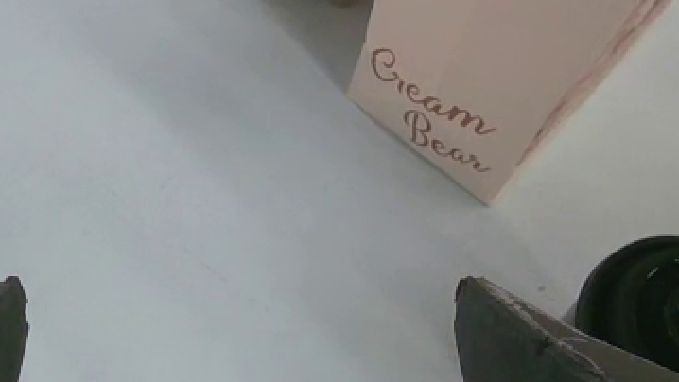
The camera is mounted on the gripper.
Q: Which direction, left or right, do you sweep the black lid at column 670, row 301 to get it farther from the gripper, as the camera sees it?
A. right B. left
A: A.
Q: After a horizontal flip of this frame, like a selfie preview, where would the black lid at column 670, row 301 appear: left or right?
A. left B. right
A: A.
